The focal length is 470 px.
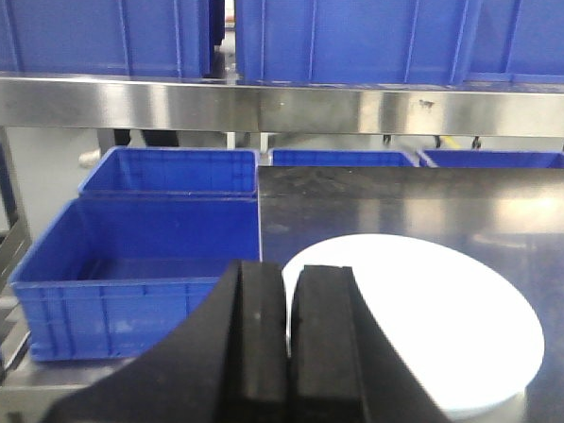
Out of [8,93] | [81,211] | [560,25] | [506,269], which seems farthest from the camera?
[81,211]

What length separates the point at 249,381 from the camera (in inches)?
3.21

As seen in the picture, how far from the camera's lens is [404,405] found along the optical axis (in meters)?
0.071

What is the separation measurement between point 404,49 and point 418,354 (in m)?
0.454

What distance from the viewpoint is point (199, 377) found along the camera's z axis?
0.232 ft

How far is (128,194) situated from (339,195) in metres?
0.680

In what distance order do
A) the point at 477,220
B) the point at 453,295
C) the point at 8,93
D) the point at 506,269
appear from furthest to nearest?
the point at 8,93
the point at 477,220
the point at 506,269
the point at 453,295

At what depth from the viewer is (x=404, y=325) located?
350 millimetres

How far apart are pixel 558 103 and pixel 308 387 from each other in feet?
2.183

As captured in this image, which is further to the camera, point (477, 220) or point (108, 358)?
point (108, 358)

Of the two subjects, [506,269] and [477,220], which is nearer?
[506,269]

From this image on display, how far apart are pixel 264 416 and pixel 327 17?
61.5 cm

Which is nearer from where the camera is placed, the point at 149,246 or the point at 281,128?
the point at 281,128

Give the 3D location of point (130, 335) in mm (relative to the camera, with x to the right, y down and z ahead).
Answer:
(-267, 219, 841)

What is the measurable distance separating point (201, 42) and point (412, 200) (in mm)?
346

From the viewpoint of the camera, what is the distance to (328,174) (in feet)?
1.972

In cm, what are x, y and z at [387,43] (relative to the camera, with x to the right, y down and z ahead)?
(14.5, -22.9, 63.4)

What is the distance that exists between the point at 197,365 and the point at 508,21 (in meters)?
0.814

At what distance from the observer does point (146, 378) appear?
0.227 ft

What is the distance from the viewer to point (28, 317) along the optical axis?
2.606 feet

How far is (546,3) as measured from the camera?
0.720 meters

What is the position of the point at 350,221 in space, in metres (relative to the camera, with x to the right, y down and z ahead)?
(0.073, 0.010, 0.494)

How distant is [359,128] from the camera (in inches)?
24.08
